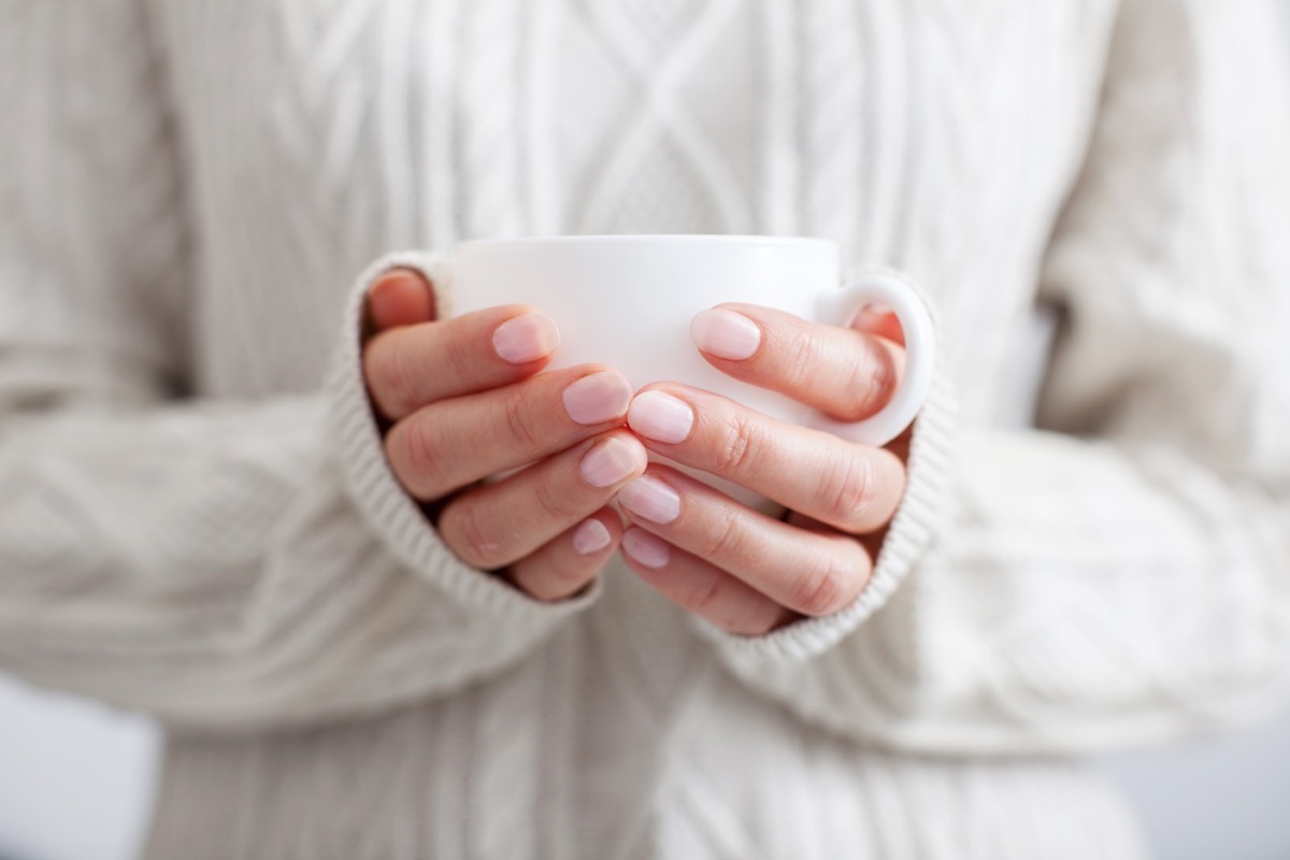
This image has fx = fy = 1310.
**Question:** Which is nearest the camera out of the white mug at (686, 283) and the sweater cuff at (891, 552)? Return JSON.
**Answer:** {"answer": "white mug"}

**Question:** Please, the length of the white mug at (686, 283) (centimeters)? A rough figure will do. Return JSON.
**Answer:** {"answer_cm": 10}

**Question:** Please estimate the real-world length of the mug rim at (645, 241), taking its longest visible dimension. Report lengths in centimeters. A rough figure will do. Return JSON.
**Answer:** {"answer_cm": 8}

